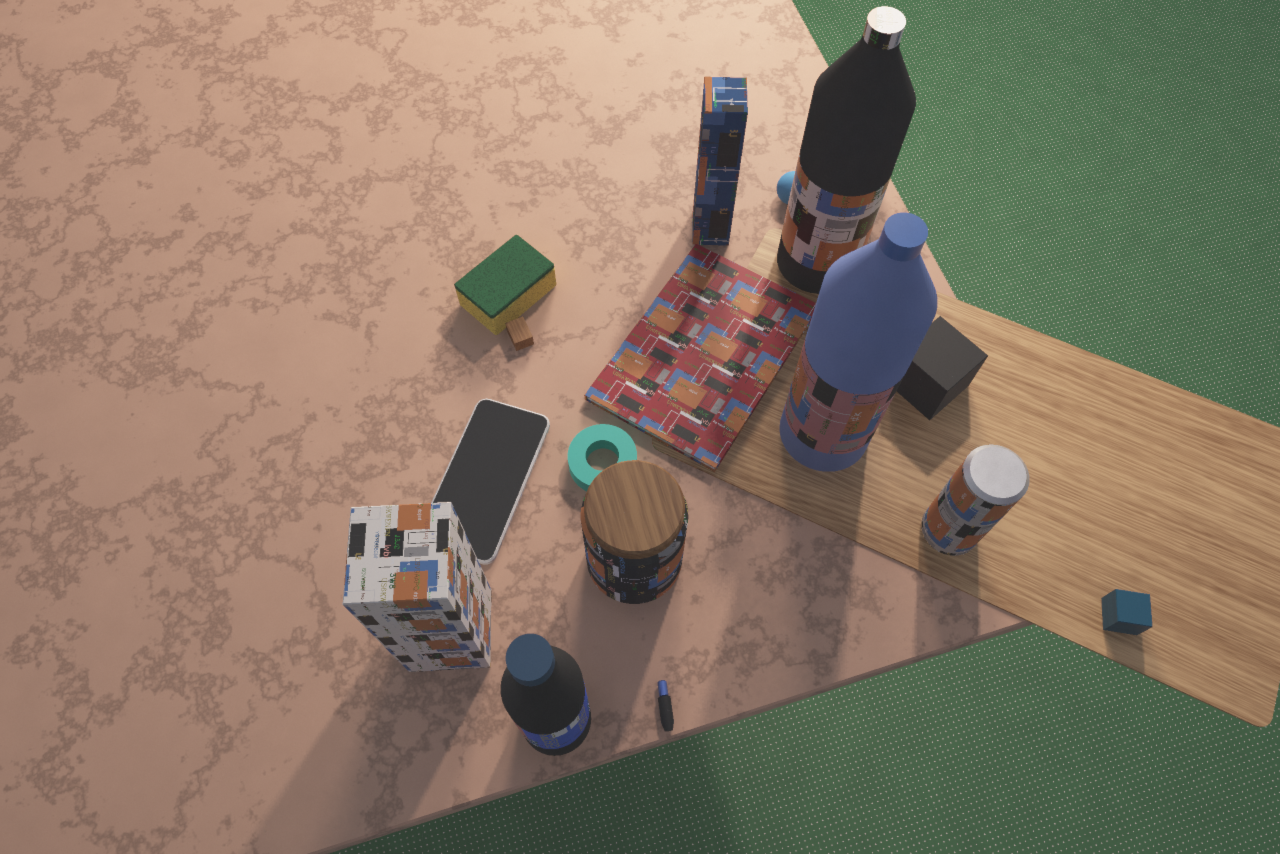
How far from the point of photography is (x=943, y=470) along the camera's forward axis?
2.971 ft

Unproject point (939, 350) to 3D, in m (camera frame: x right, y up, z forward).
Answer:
(0.285, 0.073, 0.896)

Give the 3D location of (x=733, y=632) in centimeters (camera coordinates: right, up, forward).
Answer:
(8.3, -18.3, 83.6)

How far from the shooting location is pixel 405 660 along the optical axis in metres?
0.780

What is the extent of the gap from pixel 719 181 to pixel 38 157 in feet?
2.572

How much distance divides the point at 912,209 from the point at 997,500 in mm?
1590

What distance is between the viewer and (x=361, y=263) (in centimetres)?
101.4

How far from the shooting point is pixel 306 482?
2.949 ft

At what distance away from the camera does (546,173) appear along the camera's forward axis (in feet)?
3.514

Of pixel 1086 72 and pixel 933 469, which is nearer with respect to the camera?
pixel 933 469

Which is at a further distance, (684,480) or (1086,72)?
(1086,72)

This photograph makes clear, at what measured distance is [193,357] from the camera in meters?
0.960

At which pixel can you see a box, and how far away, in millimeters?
(719,158), 906 millimeters

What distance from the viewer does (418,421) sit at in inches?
36.56

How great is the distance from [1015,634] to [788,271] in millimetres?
1079

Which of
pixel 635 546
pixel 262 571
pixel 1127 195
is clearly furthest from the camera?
pixel 1127 195

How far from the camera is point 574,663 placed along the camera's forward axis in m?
0.680

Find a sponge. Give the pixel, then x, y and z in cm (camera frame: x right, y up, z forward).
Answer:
(506,284), at (-13.6, 14.5, 95.7)

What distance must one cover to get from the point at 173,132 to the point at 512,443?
583 mm
